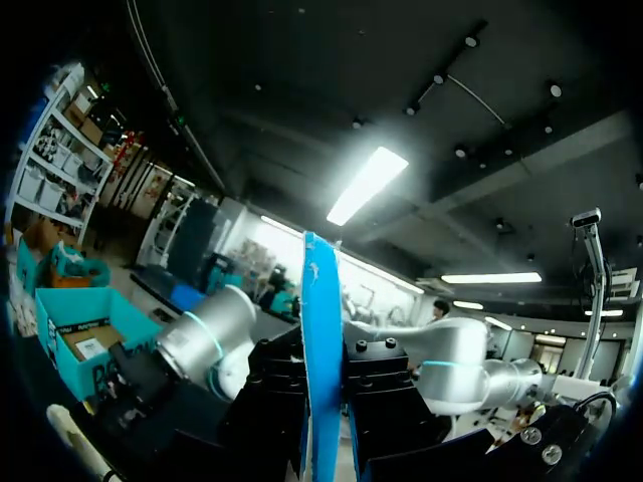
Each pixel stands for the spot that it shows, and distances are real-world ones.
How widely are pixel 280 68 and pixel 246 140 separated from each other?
169.7 cm

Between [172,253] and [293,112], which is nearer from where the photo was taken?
[172,253]

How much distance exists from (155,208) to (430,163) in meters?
4.918

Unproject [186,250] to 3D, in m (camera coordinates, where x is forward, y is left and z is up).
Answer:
(1.577, 1.245, -0.032)

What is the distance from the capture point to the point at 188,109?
2306 millimetres

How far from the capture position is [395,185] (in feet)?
8.989

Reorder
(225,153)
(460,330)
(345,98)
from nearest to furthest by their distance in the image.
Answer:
(460,330) → (345,98) → (225,153)

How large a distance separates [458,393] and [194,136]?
13.702 ft

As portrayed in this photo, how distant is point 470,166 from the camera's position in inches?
69.24

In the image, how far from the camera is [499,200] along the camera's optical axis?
1996 mm

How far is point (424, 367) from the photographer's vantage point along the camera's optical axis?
30.3cm

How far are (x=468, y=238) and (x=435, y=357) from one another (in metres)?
3.026

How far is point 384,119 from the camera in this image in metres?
1.862

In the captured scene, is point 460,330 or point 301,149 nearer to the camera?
point 460,330

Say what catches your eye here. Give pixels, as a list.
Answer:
- insole [322, 351]

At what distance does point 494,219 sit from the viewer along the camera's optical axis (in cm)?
235.5

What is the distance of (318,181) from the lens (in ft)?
11.338

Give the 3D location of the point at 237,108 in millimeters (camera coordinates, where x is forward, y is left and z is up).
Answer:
(2406, 1306, 2003)
